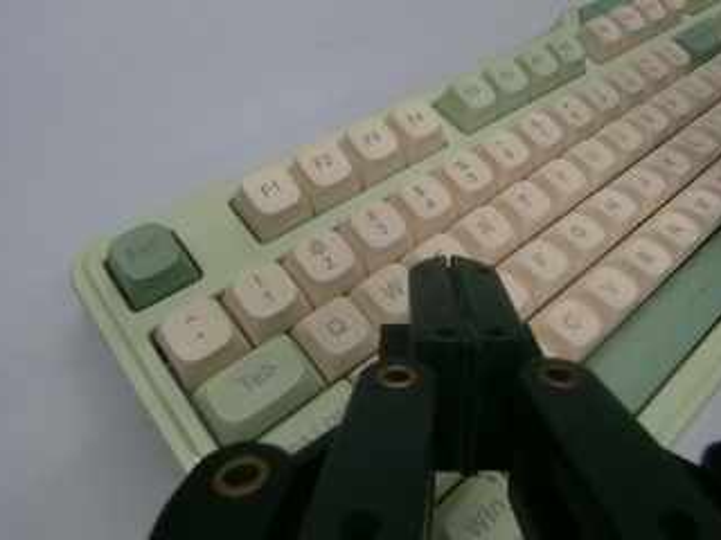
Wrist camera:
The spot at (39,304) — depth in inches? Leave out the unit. 6.5
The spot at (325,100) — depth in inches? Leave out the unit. 9.2
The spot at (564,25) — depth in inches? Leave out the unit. 9.0
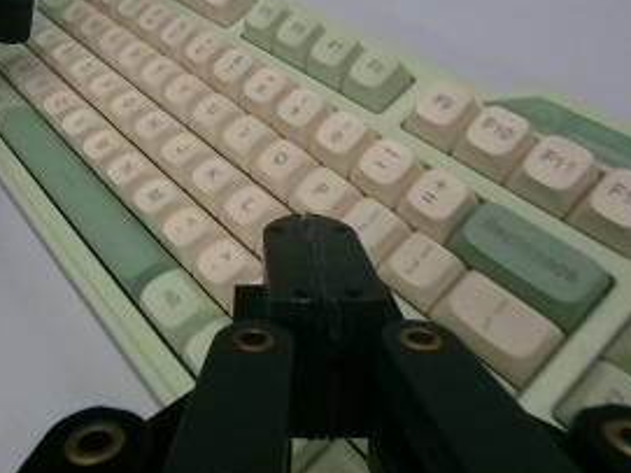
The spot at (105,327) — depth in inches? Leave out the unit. 6.3
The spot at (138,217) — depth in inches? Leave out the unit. 6.7
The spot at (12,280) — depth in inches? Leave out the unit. 7.6
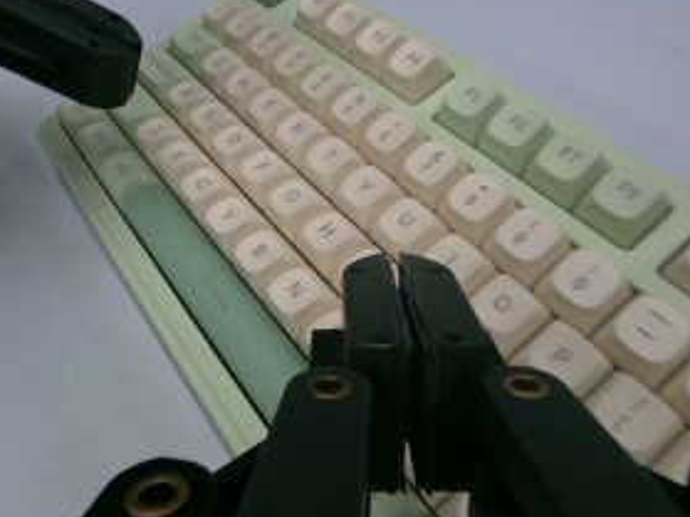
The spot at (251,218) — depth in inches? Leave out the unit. 6.8
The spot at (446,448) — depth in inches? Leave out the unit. 2.8
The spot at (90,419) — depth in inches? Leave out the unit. 6.9
